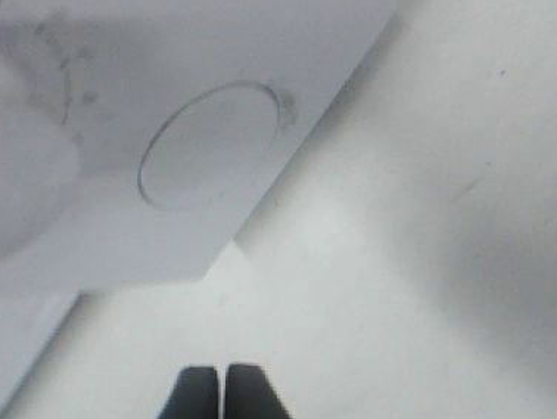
Determine whether pixel x=444, y=81 is positioned at a distance of less than 300 millimetres from the camera. yes
Tell me how far into the scene pixel x=252, y=381 sits, measured from the camera. Tell me briefly. It's roughly 110 millimetres from the lens.
Camera distance of pixel x=364, y=325? Tell me briefly. Looks like 185 millimetres.
So how far away from us is pixel x=62, y=30 in this picture? Tell me briefly. 111 millimetres.
How long would a straight line from pixel x=492, y=406 to pixel x=62, y=30 be? Tell me briefly. My estimate is 119 millimetres.
What is the depth value of pixel x=492, y=406? Tell me briefly. The camera is 165 millimetres from pixel x=492, y=406.
